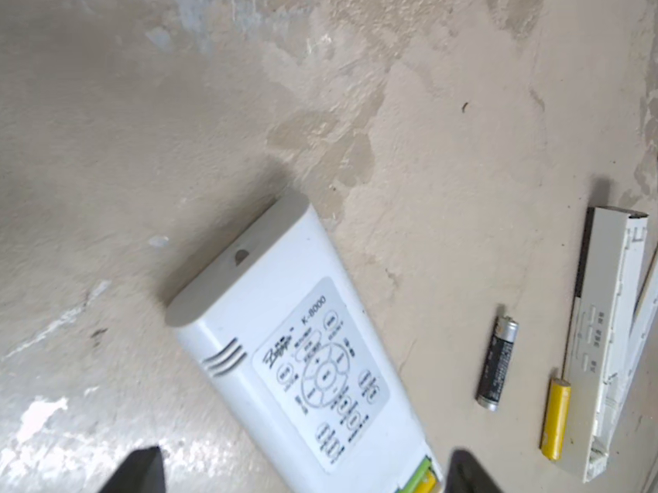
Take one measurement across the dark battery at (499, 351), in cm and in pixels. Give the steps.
True size ≈ 4.3 cm
Opposite edges: (485, 406), (508, 317)
Size in pixels = sqrt((508 - 485)^2 + (406 - 317)^2) = 92 px
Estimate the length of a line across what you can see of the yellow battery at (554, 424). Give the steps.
True size ≈ 4.6 cm
Opposite edges: (550, 460), (561, 379)
Size in pixels = sqrt((561 - 550)^2 + (460 - 379)^2) = 82 px
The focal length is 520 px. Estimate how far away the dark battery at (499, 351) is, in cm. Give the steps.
Distance = focal length * true size / size in pixels = 520 * 4.3 / 92 = 24.3 cm
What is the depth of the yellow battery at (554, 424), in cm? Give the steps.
Distance = focal length * true size / size in pixels = 520 * 4.6 / 82 = 29.2 cm
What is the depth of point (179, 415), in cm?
16.2
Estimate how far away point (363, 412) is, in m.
0.186
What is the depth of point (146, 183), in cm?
14.5
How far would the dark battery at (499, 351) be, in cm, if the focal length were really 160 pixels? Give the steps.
Distance = focal length * true size / size in pixels = 160 * 4.3 / 92 = 7.5 cm
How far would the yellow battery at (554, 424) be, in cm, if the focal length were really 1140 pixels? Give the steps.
Distance = focal length * true size / size in pixels = 1140 * 4.6 / 82 = 64.0 cm
